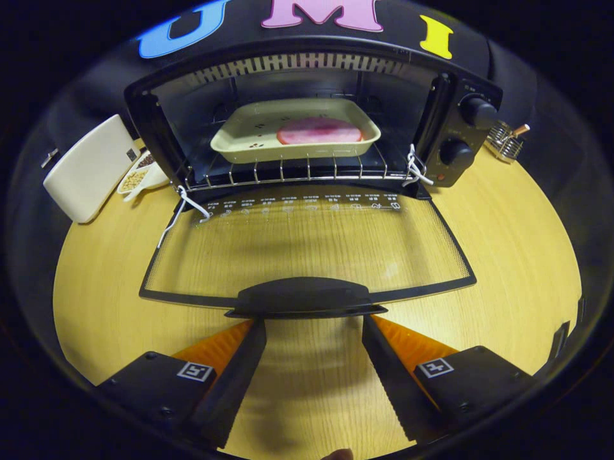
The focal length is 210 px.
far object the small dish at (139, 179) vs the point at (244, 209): small dish at (139, 179)
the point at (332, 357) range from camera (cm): 13.7
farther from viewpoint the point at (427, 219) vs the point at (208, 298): point at (427, 219)
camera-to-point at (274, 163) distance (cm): 19.0
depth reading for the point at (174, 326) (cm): 15.1
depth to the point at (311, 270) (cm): 18.2
